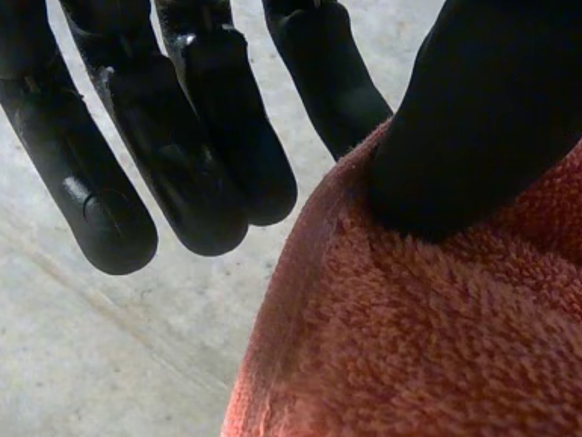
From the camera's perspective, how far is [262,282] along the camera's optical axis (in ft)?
2.761

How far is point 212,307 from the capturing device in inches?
32.20

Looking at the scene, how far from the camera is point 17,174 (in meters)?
0.909

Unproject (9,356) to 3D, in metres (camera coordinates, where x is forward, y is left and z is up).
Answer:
(0.764, 0.374, -0.183)

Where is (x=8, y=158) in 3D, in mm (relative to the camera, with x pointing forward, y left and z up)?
(924, 445, 95)

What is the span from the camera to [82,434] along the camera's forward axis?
72.0 centimetres

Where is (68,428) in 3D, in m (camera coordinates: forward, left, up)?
(0.722, 0.280, -0.265)

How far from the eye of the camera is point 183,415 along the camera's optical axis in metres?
0.740

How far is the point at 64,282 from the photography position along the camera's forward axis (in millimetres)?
824

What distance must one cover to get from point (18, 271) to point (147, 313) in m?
0.198

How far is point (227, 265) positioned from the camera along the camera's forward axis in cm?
85.3

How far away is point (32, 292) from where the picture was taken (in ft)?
2.665

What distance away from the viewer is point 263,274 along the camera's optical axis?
0.847 metres
